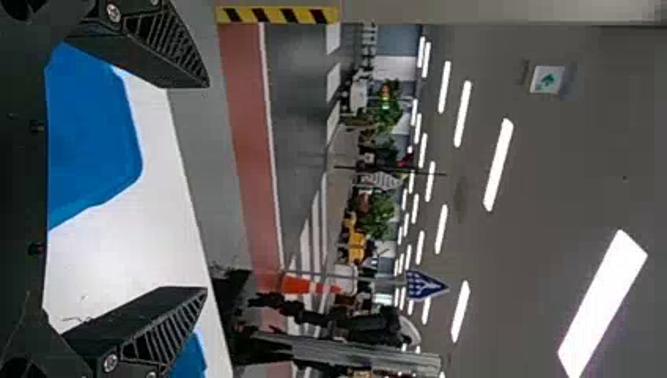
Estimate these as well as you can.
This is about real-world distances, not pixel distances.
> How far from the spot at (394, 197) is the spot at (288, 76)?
31.1 feet.
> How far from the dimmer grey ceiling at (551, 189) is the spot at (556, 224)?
1.1 feet.
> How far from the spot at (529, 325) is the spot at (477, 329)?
5.6 feet.
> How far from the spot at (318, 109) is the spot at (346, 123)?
10.4 feet.
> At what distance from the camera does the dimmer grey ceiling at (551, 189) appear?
10.3 feet.
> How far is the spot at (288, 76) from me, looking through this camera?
13.8 feet.
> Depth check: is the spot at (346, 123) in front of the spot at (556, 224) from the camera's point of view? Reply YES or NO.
NO.
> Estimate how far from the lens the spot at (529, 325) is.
11.3 feet.
